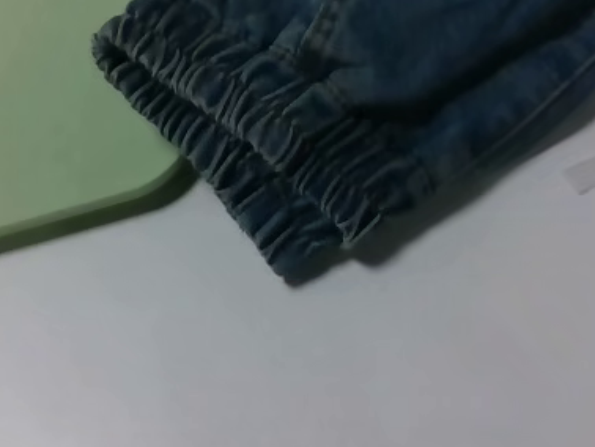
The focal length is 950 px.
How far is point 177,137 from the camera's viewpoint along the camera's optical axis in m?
0.38

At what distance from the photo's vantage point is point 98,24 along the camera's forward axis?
1.456ft

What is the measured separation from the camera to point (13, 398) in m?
0.36

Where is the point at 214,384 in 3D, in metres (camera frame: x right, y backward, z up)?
(-0.031, -0.364, -0.060)

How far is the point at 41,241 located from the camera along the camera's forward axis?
394mm

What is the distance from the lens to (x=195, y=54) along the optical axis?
1.240 ft

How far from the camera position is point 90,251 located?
39.1 cm

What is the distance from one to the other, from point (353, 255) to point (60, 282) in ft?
0.39

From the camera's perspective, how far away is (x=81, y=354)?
371 mm

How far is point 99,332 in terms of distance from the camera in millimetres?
375

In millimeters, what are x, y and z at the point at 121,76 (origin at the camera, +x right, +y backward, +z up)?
(-70, -380, 59)

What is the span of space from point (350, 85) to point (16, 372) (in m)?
0.17

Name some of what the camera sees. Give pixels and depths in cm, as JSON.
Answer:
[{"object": "ruched waistband", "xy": [244, 129], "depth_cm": 36.1}]

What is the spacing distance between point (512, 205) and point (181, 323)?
0.14 meters
